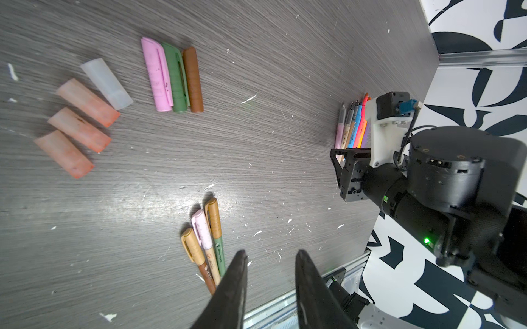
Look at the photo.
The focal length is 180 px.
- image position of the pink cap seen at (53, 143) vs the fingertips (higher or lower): Higher.
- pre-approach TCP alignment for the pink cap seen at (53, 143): Left: 6.4 inches, up: 1.3 inches.
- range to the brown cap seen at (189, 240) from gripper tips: 7.0 inches.
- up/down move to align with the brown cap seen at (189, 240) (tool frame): Down: 4.2 inches.
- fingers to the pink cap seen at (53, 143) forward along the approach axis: 2.7 inches.
